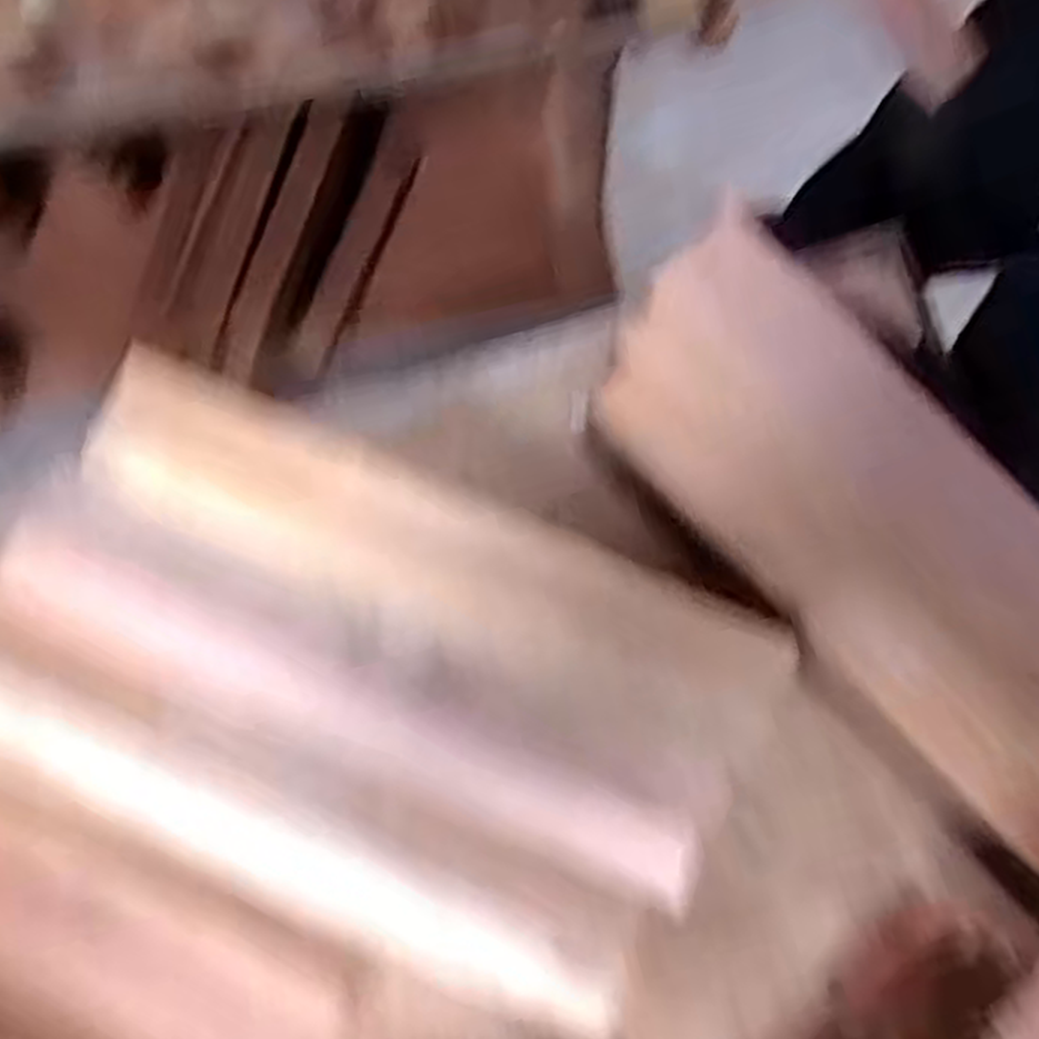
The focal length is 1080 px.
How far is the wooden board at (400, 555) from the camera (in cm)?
47.8
